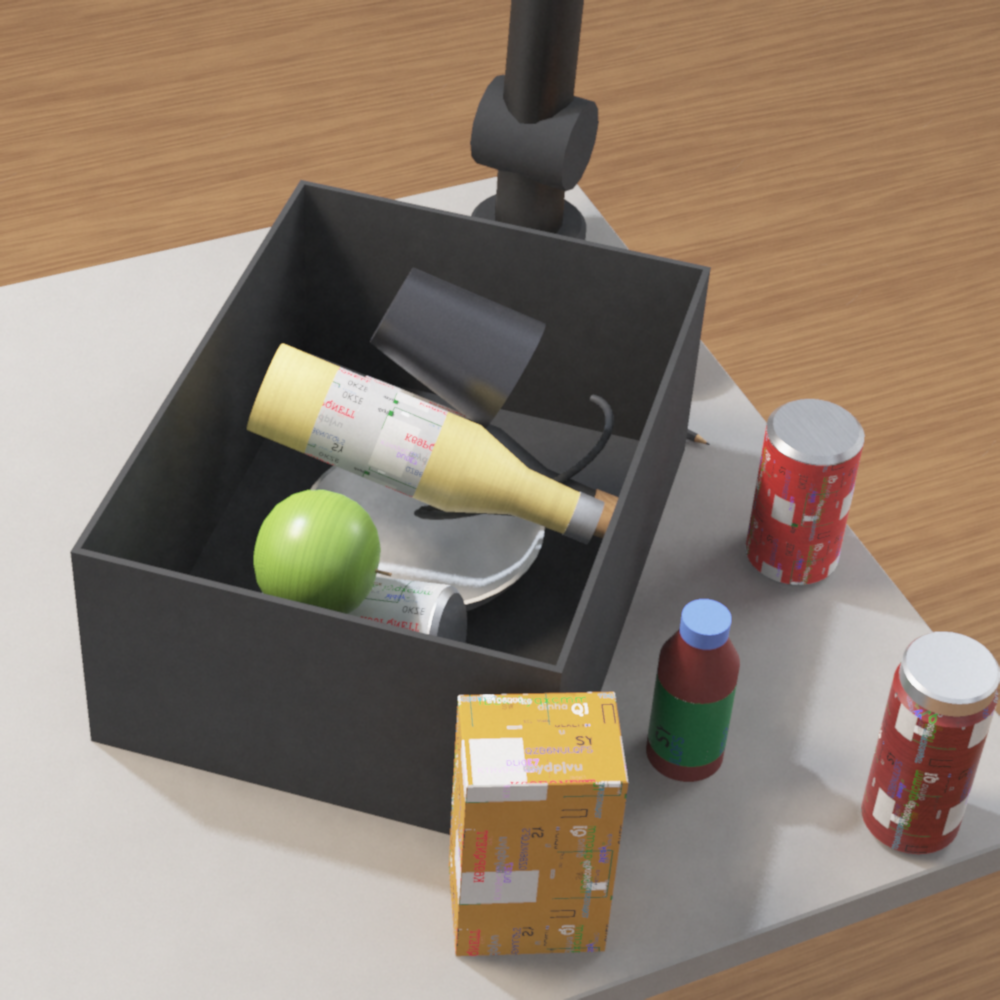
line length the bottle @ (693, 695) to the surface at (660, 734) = 0.05 m.
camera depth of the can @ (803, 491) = 1.53 m.
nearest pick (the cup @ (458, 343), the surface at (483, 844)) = The surface at (483, 844).
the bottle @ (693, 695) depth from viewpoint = 1.40 m.
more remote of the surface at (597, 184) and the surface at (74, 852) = The surface at (597, 184).
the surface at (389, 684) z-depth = 1.34 m.
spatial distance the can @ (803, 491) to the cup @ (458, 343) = 0.25 m.
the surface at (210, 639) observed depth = 1.36 m.
